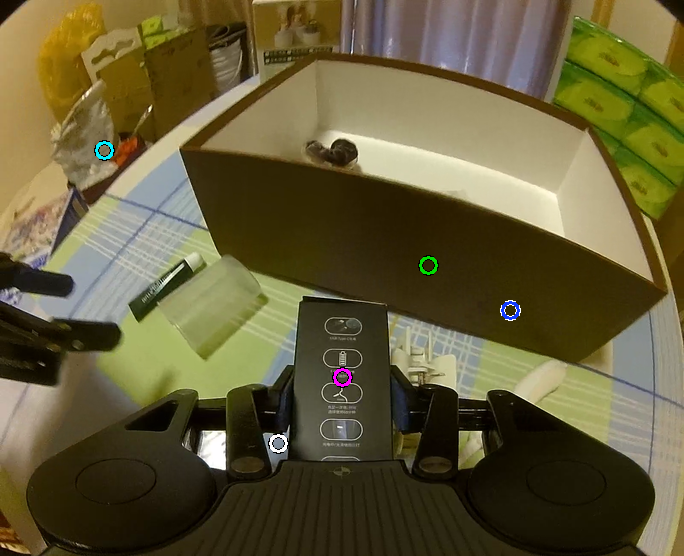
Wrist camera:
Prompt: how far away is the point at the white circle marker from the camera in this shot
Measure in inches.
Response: That's 7.0 inches.

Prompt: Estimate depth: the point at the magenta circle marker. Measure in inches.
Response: Estimated at 4.7 inches.

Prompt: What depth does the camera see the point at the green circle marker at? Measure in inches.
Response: 7.7 inches.

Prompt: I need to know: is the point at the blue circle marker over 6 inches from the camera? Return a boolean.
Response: true

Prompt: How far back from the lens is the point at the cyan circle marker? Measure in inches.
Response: About 30.3 inches.

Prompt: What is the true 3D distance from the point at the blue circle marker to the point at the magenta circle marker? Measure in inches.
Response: It's about 5.7 inches.

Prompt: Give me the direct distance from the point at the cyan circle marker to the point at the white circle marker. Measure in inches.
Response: The distance is about 44.1 inches.

